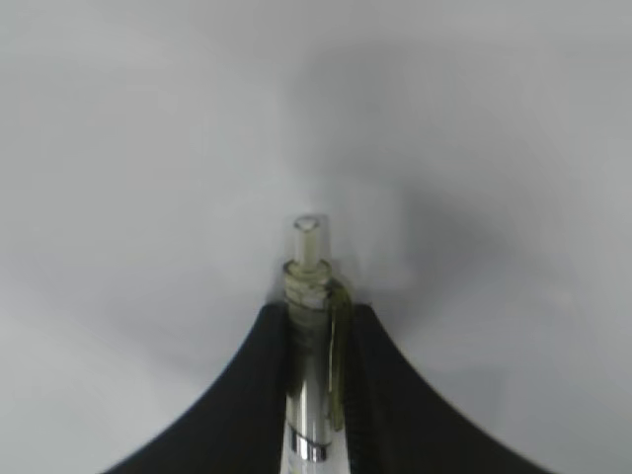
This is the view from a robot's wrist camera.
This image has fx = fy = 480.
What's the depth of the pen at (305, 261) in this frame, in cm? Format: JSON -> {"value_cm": 10.4}
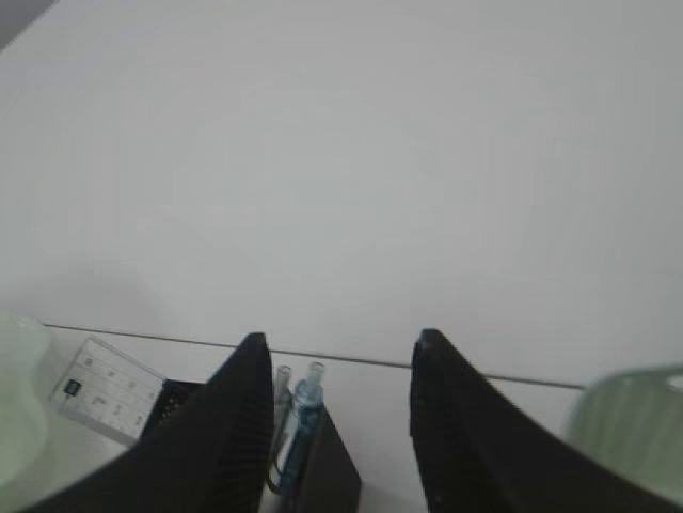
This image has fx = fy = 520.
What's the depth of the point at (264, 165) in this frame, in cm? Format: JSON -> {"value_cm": 47.6}
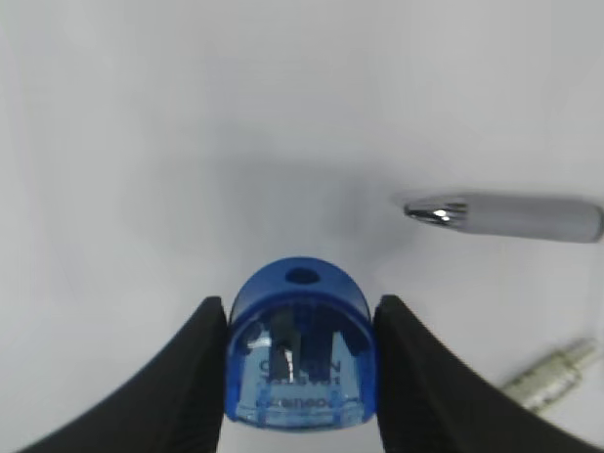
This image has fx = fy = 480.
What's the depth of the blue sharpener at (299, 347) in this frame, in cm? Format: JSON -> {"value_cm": 9.9}
